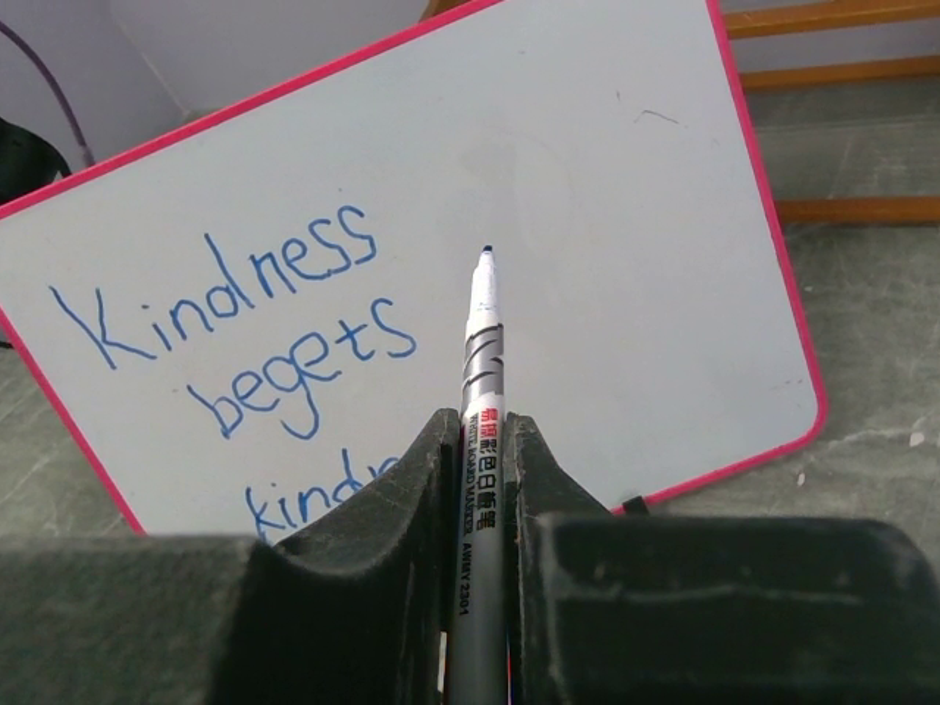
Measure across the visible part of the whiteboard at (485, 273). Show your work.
Real span: about 41.7 cm
Edges: (48, 396), (767, 194)
Span in pixels = sqrt((767 - 48)^2 + (396 - 194)^2) = 747 px
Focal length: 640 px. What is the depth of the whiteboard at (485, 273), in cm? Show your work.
Depth = focal length * real span / span in pixels = 640 * 41.7 / 747 = 35.7 cm
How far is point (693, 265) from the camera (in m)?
0.348
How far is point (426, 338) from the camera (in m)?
0.355
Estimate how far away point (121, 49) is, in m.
0.856
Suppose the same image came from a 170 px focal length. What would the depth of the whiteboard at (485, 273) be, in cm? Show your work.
Depth = focal length * real span / span in pixels = 170 * 41.7 / 747 = 9.5 cm
